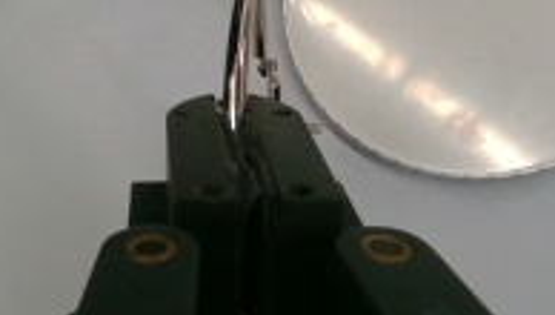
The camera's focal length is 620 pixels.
Which is the more distant of point (276, 256) and point (376, 118)? Answer in a sentence. Point (376, 118) is further.
Can you tell how far point (35, 10) is from the camera? Tell me briefly. Somewhere near 33.7 centimeters.
How far is point (15, 210) from me, looking through this camera? Answer in a sentence. The camera is 32.6 centimeters from point (15, 210).
Looking at this photo, what's the depth of point (173, 299)? Tell me briefly. Roughly 6.4 centimeters.
Measure point (376, 118) to point (276, 256), straight line. Tell me briefly. Around 22.2 centimeters.
Quick one: depth of point (542, 233)? Answer in a sentence. I'd estimate 29.8 centimeters.
Tell me the distance between the camera and point (95, 136). Tell me briefly. Maybe 32.5 centimeters.
